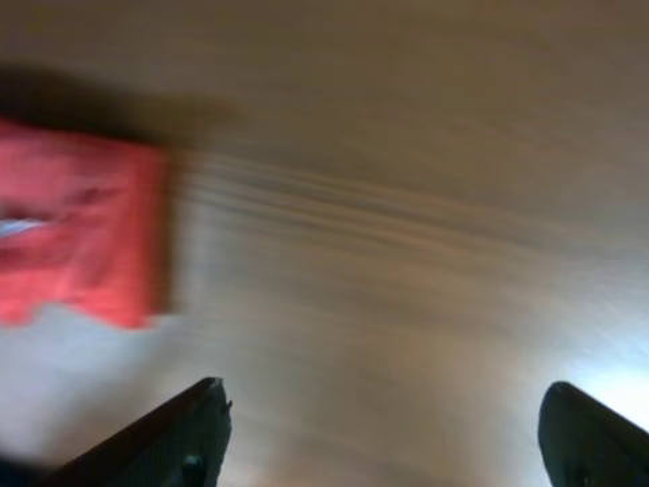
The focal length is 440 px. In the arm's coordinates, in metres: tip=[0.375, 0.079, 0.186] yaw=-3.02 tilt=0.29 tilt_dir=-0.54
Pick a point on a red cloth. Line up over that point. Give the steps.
Red cloth: at (77, 180)
Going straight down, the gripper lands at: (455, 221)
Error right in the picture ≈ -0.248 m
Error up in the picture ≈ 0.023 m
Picture right, in the arm's axes = (cos(yaw), sin(yaw)) = (cos(-3.02), sin(-3.02)) = (-0.993, -0.121)
Picture up, in the arm's axes = (-sin(yaw), cos(yaw)) = (0.121, -0.993)
Move = error right · picture right + error up · picture up = -0.248 · (-0.993, -0.121) + 0.023 · (0.121, -0.993) = (0.249, 0.007) m
Goal = tip + move = (0.375, 0.079) + (0.249, 0.007) = (0.624, 0.086) m
Distance to move = √(0.249² + 0.007²) = 0.249 m
Lined up before moving (within 0.02 m)? 0.249 ≥ 0.02, so no
